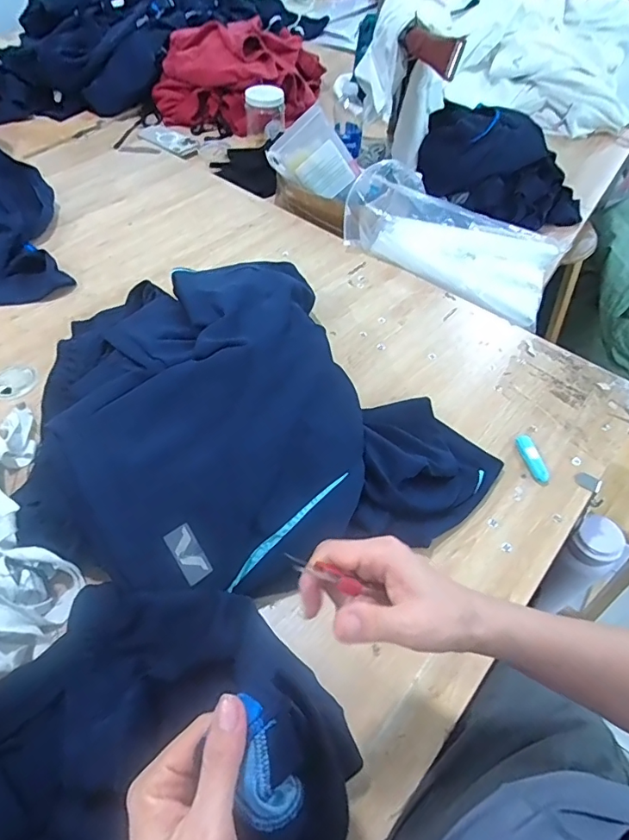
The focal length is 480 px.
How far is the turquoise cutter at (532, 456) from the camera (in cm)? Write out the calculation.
Opposite edges: (519, 435), (546, 484)
Actual size across the view: about 7.2 cm
Apparent size = sqrt((546 - 519)^2 + (484 - 435)^2) = 56 px
Distance from the camera = focal length * actual size / apparent size = 480 * 7.2 / 56 = 61.7 cm
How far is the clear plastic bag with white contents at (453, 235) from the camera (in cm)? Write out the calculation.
Opposite edges: (348, 193), (545, 286)
Actual size across the view: about 39.6 cm
Apparent size = sqrt((545 - 348)^2 + (286 - 193)^2) = 218 px
Distance from the camera = focal length * actual size / apparent size = 480 * 39.6 / 218 = 87.2 cm
